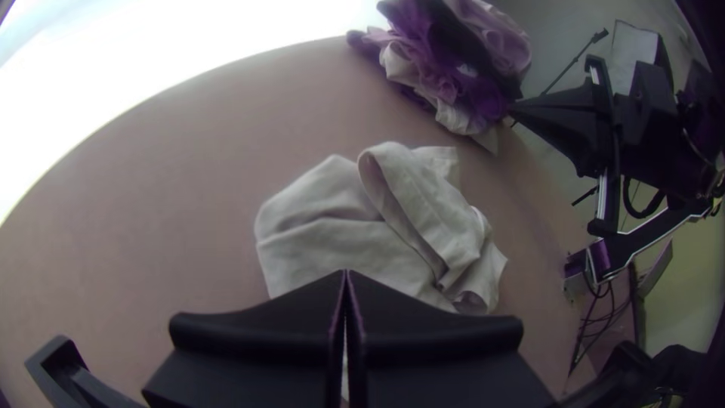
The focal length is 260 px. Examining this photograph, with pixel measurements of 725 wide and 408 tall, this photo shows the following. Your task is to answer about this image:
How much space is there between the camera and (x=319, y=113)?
0.32 m

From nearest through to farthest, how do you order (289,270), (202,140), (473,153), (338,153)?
(289,270), (202,140), (338,153), (473,153)

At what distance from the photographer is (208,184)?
22.7 centimetres

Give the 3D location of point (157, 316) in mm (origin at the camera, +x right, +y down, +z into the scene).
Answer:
(-153, 88, 159)

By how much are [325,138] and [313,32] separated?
0.29 metres

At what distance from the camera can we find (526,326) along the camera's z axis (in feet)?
0.89

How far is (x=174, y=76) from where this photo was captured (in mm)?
273

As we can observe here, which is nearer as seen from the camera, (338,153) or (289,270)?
(289,270)

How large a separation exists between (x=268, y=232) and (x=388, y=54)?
1.046ft

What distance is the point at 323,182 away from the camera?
0.636ft

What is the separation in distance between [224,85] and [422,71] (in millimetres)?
283

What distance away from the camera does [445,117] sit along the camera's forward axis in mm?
371

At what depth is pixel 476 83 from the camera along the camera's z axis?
317mm

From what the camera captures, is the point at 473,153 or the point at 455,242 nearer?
the point at 455,242

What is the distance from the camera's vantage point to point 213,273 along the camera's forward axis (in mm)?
194

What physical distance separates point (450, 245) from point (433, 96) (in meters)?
0.28

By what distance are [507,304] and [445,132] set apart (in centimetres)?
28.0

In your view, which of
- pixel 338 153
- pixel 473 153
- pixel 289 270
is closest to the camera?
pixel 289 270

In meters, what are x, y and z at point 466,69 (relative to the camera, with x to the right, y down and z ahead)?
(0.187, -0.214, 0.326)

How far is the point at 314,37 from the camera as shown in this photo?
415 mm

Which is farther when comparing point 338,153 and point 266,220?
point 338,153

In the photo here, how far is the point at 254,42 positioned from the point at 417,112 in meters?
0.30

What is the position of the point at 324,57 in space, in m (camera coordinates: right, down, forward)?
(-0.034, -0.257, 0.387)
